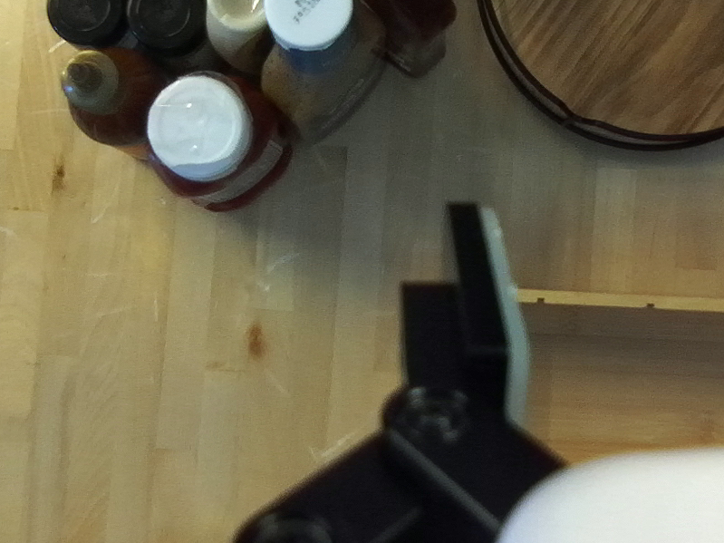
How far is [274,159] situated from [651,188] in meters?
0.255

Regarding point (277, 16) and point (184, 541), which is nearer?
point (277, 16)

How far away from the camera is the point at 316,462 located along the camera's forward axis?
25.21 inches

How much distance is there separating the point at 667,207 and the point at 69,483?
0.441 metres

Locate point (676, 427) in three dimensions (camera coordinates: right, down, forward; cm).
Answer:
(20.7, 10.2, 62.8)

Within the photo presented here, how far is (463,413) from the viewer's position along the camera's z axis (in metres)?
0.115

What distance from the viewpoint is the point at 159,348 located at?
64.3 cm

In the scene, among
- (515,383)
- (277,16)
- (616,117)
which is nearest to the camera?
(515,383)

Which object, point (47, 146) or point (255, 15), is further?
point (47, 146)

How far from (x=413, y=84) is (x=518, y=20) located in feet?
0.268

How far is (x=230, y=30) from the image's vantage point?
509 mm

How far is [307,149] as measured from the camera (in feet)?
2.106

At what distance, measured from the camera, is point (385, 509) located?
11.0 cm

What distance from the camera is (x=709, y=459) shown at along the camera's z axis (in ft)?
0.308

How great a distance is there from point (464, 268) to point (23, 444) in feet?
1.862

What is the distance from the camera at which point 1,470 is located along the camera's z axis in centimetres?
64.4

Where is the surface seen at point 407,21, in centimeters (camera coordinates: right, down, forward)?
(2.5, -13.9, 52.1)
